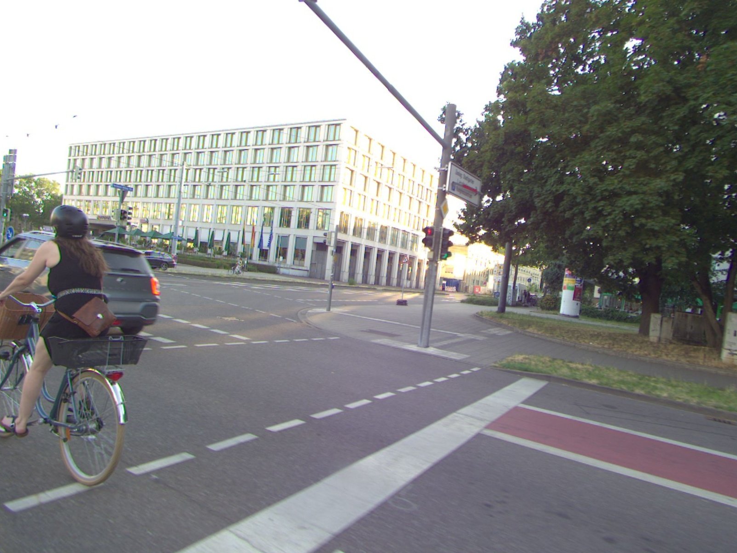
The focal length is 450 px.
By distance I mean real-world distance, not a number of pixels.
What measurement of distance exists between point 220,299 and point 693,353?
16.9 m

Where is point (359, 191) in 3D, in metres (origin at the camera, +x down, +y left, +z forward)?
(-12.66, 1.32, 70.90)

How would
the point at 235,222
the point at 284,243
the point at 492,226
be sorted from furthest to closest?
the point at 235,222, the point at 284,243, the point at 492,226

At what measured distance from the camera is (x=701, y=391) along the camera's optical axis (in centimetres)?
959

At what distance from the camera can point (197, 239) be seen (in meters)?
78.8

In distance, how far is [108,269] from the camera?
3.16 metres

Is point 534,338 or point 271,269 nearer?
point 534,338

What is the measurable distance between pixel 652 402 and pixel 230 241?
2833 inches

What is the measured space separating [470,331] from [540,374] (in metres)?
6.92

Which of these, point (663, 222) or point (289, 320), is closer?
point (663, 222)

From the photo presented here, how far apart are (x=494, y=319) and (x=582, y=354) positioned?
27.1ft

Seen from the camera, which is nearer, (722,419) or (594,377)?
(722,419)

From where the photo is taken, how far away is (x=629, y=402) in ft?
27.2

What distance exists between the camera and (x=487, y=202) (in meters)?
17.5

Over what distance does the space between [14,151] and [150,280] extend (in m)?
35.1

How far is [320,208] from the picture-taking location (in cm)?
6814

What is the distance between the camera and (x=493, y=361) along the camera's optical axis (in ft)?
37.2

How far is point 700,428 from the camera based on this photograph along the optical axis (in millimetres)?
6833

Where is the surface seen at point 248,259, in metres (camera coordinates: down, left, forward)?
(-2.40, 17.41, 67.03)

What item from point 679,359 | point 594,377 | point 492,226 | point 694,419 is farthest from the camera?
point 492,226

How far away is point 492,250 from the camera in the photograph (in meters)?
16.5

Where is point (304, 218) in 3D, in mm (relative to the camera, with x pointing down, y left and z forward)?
(-8578, 9713, 70034)

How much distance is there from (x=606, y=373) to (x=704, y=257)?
5.90 m
